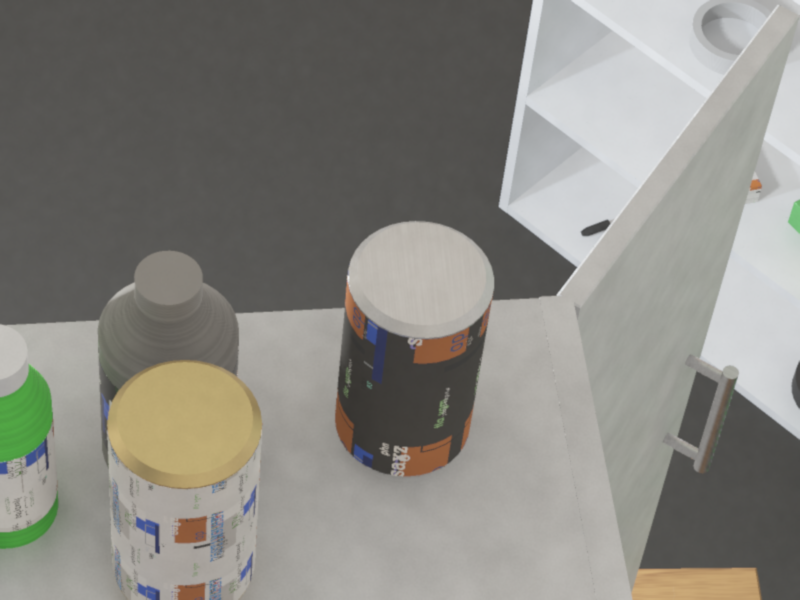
Input: Quick one: the can @ (412, 347) or the point at (647, 91), which is farther out from the camera?
Output: point at (647, 91)
Input: Could you tell me how far apart the point at (276, 553) and the can @ (412, 347) really are? In m, please. Number only.
Output: 0.13
Input: Tell me the distance from the viewpoint to the point at (301, 208). In m, please. Number only.
Output: 3.02
Input: Distance from camera: which is greater, the point at (132, 590) or the point at (611, 414)?
Output: point at (611, 414)
Input: Under 2 m from the camera, the point at (276, 553)? Write 1 for yes and 0 for no.
Output: 1
Input: Camera distance of the point at (589, 409)? In m, please. Number only.
Output: 1.24
Input: Range to the point at (367, 297)? In m, please. Number only.
Output: 1.11
Input: How far off is the point at (647, 91) from the point at (611, 414)? In m, please. Number only.
Output: 1.44
